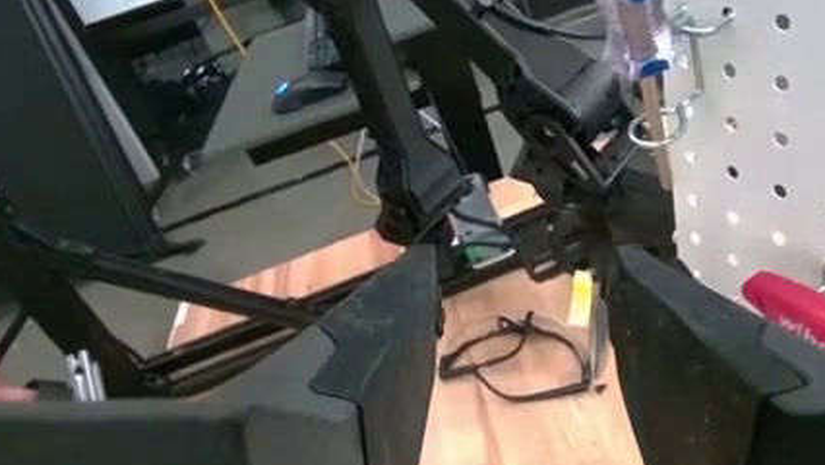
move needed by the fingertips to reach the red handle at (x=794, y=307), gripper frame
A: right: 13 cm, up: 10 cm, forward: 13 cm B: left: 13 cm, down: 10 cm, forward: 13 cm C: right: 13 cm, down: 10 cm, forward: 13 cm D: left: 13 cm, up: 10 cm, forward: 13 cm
C
